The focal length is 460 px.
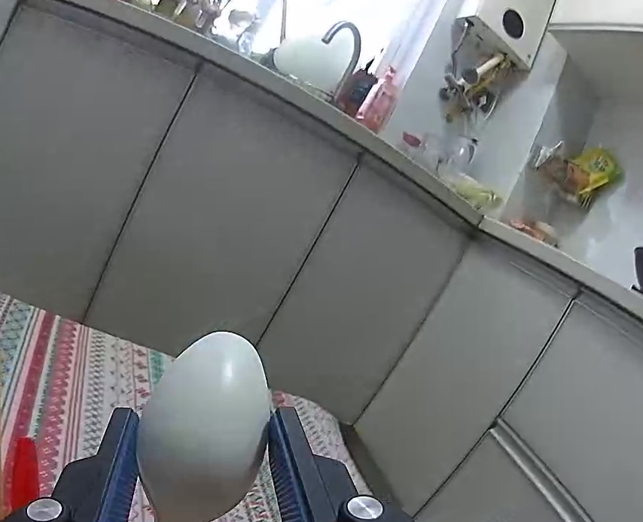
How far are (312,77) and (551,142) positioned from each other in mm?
920

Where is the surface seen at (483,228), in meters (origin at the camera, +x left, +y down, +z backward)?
(-0.441, -0.093, -1.193)

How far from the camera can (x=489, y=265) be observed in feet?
3.79

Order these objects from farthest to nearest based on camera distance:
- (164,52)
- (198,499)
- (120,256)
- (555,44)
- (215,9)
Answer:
(555,44) → (215,9) → (120,256) → (164,52) → (198,499)

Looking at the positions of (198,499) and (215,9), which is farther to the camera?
(215,9)

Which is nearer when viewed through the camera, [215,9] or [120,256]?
[120,256]

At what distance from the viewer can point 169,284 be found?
98.1 cm

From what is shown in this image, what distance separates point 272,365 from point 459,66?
1.32 m

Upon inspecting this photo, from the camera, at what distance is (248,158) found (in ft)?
3.14

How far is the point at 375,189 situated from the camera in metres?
1.09

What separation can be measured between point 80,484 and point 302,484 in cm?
4.6

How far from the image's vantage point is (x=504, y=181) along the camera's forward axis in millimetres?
1587

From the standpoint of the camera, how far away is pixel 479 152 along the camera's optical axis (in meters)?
1.74

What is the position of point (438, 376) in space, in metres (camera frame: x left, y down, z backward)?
(-0.309, 0.284, -1.136)

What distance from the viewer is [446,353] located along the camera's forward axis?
1148 mm

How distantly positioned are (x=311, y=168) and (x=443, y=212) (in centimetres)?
38.5

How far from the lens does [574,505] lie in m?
0.68

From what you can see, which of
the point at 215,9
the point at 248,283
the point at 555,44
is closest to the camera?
the point at 248,283

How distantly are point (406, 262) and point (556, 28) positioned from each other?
1.18 meters

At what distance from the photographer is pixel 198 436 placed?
104mm

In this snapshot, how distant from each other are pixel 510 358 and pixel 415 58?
116.3 cm

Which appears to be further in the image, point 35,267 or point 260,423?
point 35,267

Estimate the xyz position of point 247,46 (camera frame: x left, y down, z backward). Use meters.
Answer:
(0.217, -0.742, -1.458)
